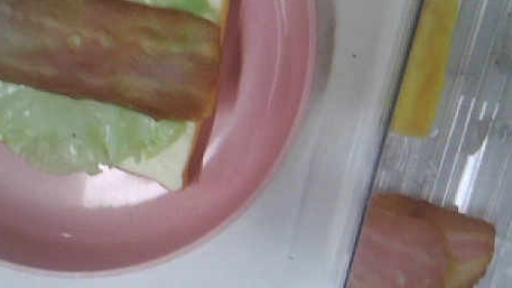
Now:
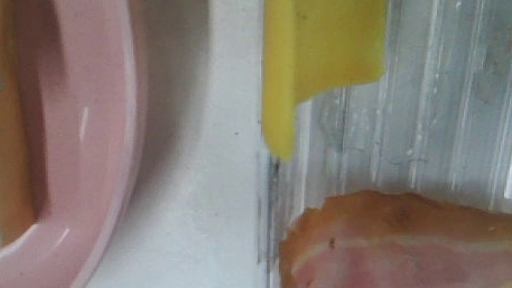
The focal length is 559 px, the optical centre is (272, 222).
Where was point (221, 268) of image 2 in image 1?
[292, 236]
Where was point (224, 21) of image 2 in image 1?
[333, 84]
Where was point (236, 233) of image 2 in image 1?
[309, 213]
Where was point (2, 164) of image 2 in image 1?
[196, 141]
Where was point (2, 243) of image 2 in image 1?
[181, 189]
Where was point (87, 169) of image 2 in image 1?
[230, 157]
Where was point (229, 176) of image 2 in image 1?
[313, 176]
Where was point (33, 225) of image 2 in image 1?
[185, 187]
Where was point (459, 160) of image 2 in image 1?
[452, 185]
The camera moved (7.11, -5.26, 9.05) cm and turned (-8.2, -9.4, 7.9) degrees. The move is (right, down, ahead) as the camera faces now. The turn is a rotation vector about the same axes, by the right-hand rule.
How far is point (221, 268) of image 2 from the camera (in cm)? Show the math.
In image 1: (292, 236)
Lens distortion: small
Without the rotation = (292, 236) rotated by (8.2, 9.4, -7.9) degrees = (382, 146)
Disparity in x = 382 - 221 = 161 px
Pixels from centre = 382 - 272 = 110 px
Depth = (focal length * move right - pixels from centre * move ahead) / disparity = (559 * 7.11 - 110 * 9.05) / 161 = (3974.49 - 995.5) / 161 = 2978.99 / 161 = 18.5 cm
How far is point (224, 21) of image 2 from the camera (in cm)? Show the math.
In image 1: (333, 84)
Lens distortion: small
Without the rotation = (333, 84) rotated by (8.2, 9.4, -7.9) degrees = (406, -25)
Disparity in x = 406 - 224 = 182 px
Pixels from centre = 406 - 272 = 134 px
Depth = (focal length * move right - pixels from centre * move ahead) / disparity = (559 * 7.11 - 134 * 9.05) / 182 = (3974.49 - 1212.7) / 182 = 2761.79 / 182 = 15.2 cm
